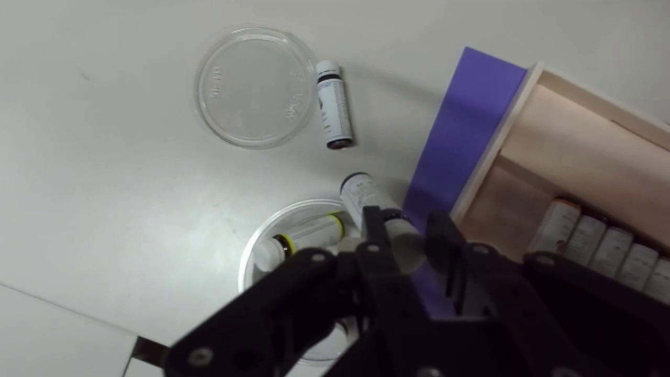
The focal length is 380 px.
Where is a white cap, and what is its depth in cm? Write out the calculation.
Position in the image: (268, 250)
Edge pixels: (255, 261), (283, 248)
Size in pixels = √((283 - 255)² + (261 - 248)²) = 31 px
Actual size ≈ 2.1 cm
Depth = focal length × actual size / size in pixels = 380 × 2.1 / 31 = 25.7 cm
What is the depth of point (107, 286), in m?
0.351
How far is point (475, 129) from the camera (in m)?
0.360
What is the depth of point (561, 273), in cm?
11.4
